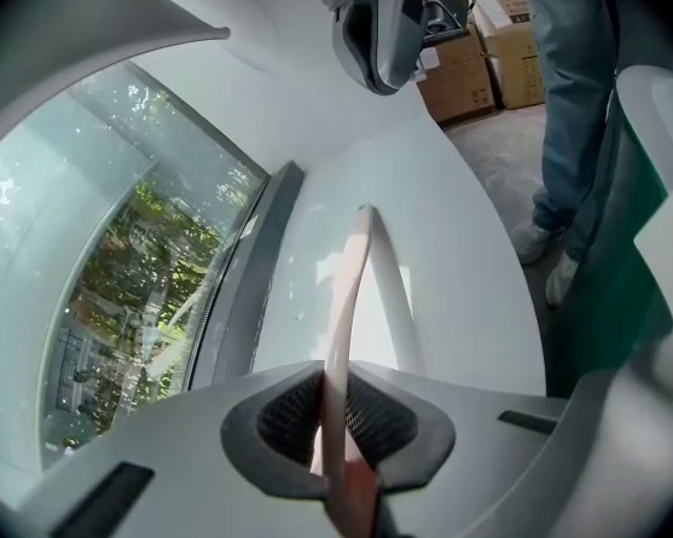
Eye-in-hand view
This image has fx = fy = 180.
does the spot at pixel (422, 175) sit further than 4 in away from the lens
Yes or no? Yes
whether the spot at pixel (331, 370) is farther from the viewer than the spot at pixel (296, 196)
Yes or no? No
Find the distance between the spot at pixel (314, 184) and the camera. Maybe 13.8 in.
